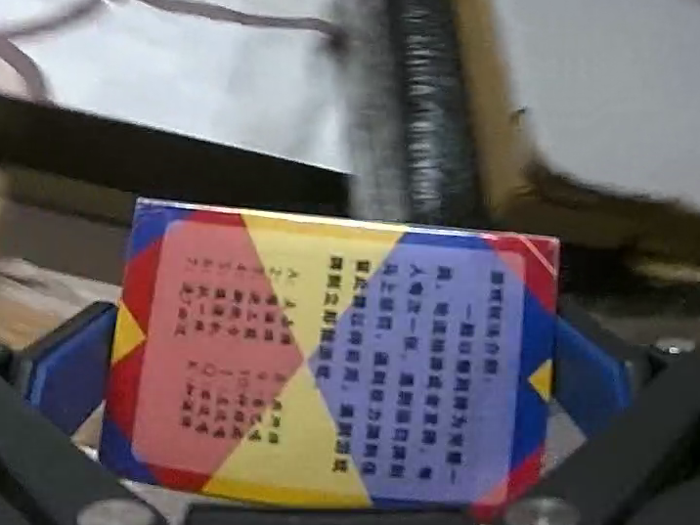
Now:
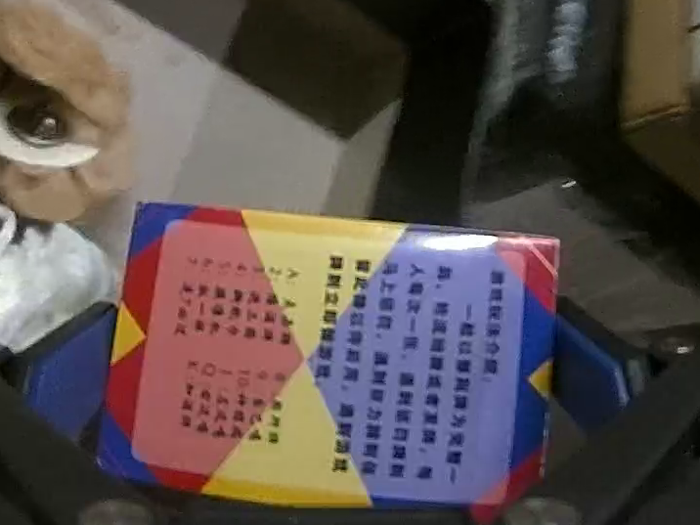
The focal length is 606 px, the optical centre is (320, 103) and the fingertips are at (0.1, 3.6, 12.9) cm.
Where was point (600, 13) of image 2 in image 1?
[452, 134]
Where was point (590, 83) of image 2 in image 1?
[459, 195]
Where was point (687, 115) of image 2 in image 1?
[534, 191]
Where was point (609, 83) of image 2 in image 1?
[473, 188]
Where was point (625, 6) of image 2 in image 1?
[471, 119]
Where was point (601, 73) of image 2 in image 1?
[466, 182]
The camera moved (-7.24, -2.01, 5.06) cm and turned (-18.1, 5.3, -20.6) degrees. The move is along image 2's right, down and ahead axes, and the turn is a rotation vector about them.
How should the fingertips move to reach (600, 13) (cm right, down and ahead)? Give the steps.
In image 1: (452, 134)
Lens distortion: too large to triangulate
Depth: about 21.5 cm
Right of the camera: about 10.9 cm
Down from the camera: about -3.5 cm
From the fingertips = (right, down, depth) - fingertips = (10.9, -3.5, 21.5) - (0.1, 3.6, 12.9) = (10.8, -7.1, 8.6) cm
Would closing now pinch that exact spot? no
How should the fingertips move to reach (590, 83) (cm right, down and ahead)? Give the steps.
In image 1: (459, 195)
Lens distortion: too large to triangulate
Depth: about 20.3 cm
Right of the camera: about 9.7 cm
Down from the camera: about -0.7 cm
From the fingertips = (right, down, depth) - fingertips = (9.7, -0.7, 20.3) - (0.1, 3.6, 12.9) = (9.6, -4.3, 7.4) cm
Would closing now pinch that exact spot? no
